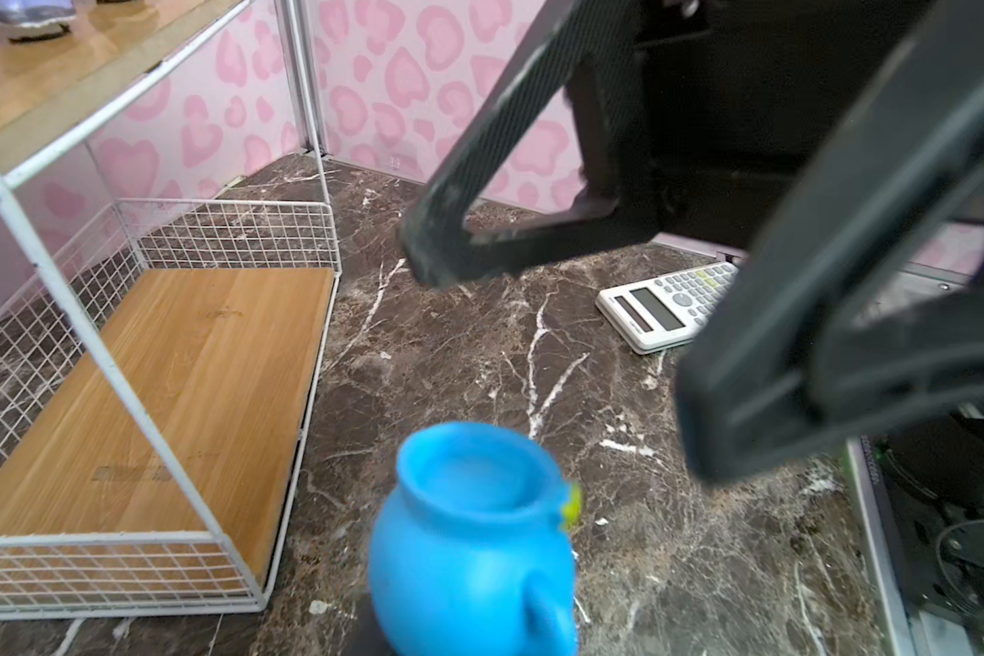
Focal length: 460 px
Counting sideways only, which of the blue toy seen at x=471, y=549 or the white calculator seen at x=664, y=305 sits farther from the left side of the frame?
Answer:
The white calculator.
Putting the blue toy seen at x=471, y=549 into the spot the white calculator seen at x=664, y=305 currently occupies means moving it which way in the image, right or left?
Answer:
Right.
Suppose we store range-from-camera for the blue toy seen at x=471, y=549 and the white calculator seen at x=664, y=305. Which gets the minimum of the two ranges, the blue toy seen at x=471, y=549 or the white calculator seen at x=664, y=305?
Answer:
The blue toy.
